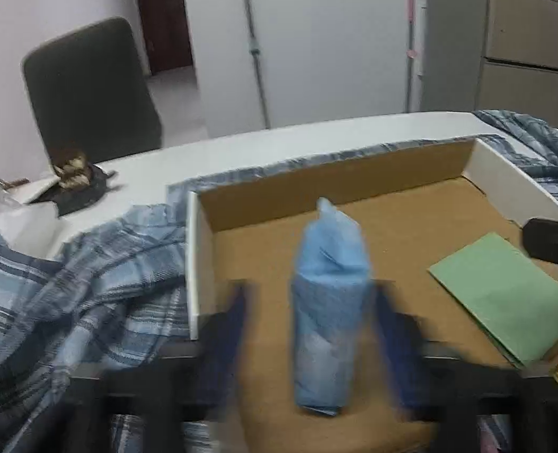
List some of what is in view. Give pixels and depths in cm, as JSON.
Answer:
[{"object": "blue pack", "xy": [329, 313], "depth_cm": 10.2}]

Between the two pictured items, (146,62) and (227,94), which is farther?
(146,62)

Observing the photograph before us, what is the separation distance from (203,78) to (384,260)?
1.241 metres

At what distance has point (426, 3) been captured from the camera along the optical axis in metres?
0.981

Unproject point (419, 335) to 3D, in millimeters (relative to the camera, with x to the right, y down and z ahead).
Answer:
(38, 31, 80)

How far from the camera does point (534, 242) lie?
11.5 centimetres

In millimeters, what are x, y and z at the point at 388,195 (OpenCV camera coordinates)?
(89, -25, 255)

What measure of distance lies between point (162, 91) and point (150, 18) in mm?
1018

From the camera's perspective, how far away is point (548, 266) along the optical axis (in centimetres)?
17.7

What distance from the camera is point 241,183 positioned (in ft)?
0.722

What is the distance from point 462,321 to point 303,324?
11.5cm

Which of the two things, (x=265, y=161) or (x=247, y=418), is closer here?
(x=247, y=418)

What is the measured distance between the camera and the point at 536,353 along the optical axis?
0.126 meters

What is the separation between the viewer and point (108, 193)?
0.321 m

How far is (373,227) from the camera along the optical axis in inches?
9.11

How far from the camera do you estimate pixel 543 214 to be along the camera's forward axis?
18.2 cm

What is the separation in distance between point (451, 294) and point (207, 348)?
158mm

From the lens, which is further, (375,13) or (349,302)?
(375,13)
